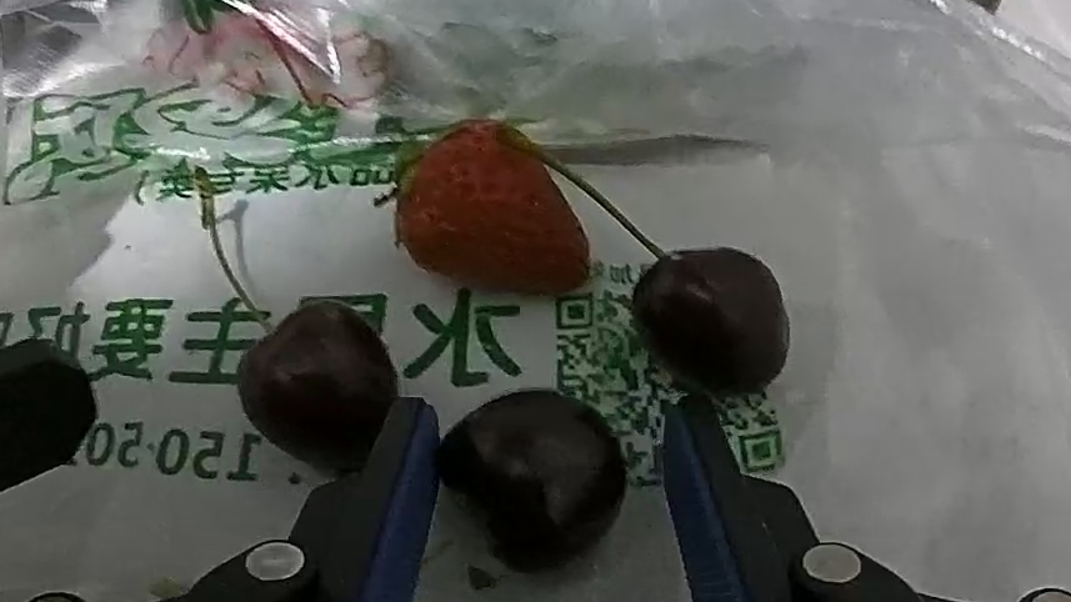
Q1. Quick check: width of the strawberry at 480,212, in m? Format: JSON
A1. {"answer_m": 0.034}

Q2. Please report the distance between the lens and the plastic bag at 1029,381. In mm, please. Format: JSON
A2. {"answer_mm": 100}

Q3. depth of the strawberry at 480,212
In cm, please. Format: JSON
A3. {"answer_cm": 14.0}

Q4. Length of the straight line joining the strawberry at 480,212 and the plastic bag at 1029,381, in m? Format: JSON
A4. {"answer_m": 0.099}

